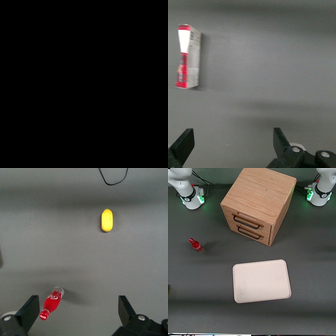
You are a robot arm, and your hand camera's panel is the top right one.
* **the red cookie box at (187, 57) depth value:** 44 centimeters
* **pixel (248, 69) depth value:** 54 centimeters
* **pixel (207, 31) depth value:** 52 centimeters
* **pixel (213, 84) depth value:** 55 centimeters
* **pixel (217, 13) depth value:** 52 centimeters
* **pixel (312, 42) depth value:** 52 centimeters
